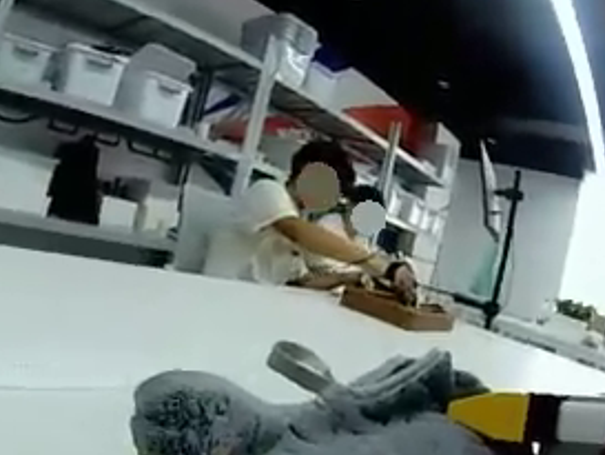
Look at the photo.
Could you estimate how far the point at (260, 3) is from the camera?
approx. 3.3 m
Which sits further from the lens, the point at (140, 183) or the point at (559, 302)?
the point at (559, 302)
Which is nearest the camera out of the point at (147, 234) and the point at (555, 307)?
the point at (147, 234)
